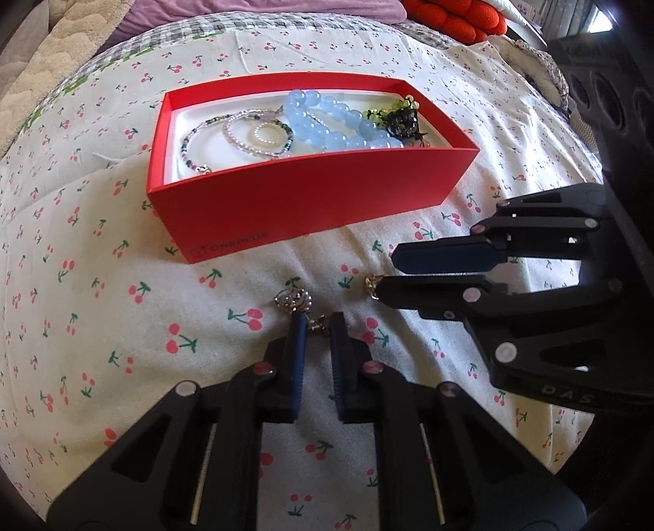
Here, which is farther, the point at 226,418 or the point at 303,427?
the point at 303,427

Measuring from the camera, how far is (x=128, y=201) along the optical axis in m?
0.12

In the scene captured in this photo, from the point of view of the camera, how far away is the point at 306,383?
0.11m

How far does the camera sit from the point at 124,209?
12.0cm

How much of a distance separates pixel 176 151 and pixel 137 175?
0.06 meters

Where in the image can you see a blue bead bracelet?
[335,122]

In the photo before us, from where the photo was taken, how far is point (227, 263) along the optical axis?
125 millimetres

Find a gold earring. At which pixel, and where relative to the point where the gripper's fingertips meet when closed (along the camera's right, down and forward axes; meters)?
(372, 284), offset (0.028, -0.021, -0.007)

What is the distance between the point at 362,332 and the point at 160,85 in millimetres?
311

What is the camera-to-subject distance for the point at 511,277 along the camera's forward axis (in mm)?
135

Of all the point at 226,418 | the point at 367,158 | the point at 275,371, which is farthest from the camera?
the point at 367,158

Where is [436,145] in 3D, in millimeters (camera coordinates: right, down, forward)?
(81, -76, 144)

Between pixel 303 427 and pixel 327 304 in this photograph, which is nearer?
pixel 303 427

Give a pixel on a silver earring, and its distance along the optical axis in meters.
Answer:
(292,301), 0.122 meters

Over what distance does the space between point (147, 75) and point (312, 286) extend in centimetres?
30.2

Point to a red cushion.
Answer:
(451, 20)

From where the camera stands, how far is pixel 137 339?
93mm

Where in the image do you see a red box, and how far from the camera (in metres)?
(310, 204), 0.118 metres

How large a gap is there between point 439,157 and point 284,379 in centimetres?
12.8

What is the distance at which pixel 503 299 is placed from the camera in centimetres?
7.0

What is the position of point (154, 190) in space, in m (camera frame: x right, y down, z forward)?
(-0.058, -0.024, 0.074)

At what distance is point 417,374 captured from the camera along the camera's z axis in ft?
0.37
